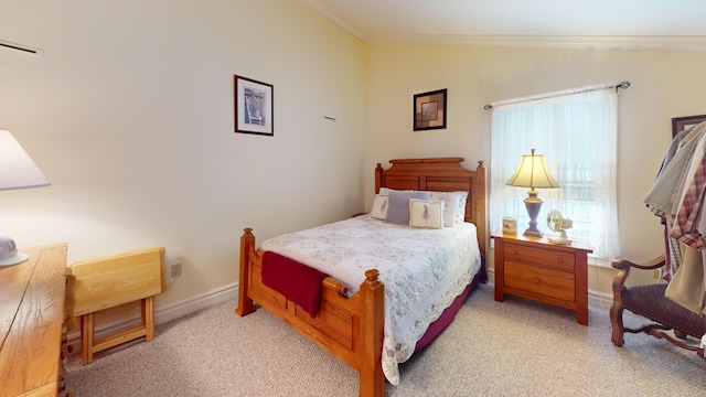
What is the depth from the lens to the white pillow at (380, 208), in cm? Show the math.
Opposite edges: (383, 194), (377, 219)
Actual size across the line of sight ≈ 29.3 cm
Size in the image = sqrt((383 - 377)^2 + (219 - 194)^2) = 26 px
Focal length ≈ 280 px
Distance from the camera = focal length * actual size / size in the image = 280 * 29.3 / 26 = 315.5 cm
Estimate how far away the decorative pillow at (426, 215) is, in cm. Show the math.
Opposite edges: (409, 213), (443, 213)
Actual size across the line of sight ≈ 33.3 cm
Size in the image = 443 - 409 = 34 px
Distance from the camera = focal length * actual size / size in the image = 280 * 33.3 / 34 = 274.2 cm
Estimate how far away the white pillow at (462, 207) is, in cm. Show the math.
Opposite edges: (462, 191), (460, 222)
Actual size across the line of sight ≈ 33.5 cm
Size in the image = sqrt((462 - 460)^2 + (222 - 191)^2) = 31 px
Distance from the camera = focal length * actual size / size in the image = 280 * 33.5 / 31 = 302.6 cm
